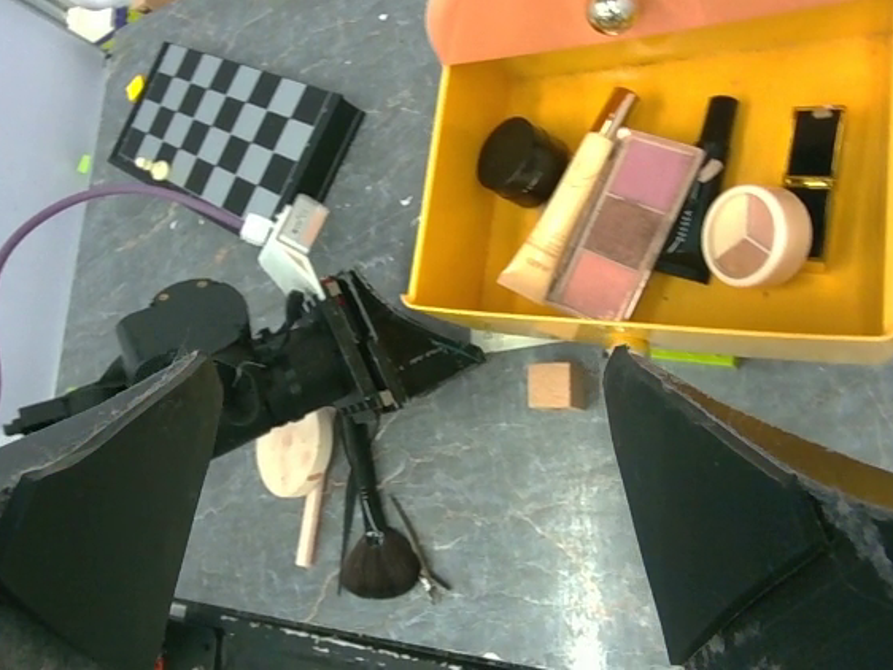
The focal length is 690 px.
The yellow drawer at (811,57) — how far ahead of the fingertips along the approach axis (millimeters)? 230 mm
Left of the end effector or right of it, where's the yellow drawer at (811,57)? right
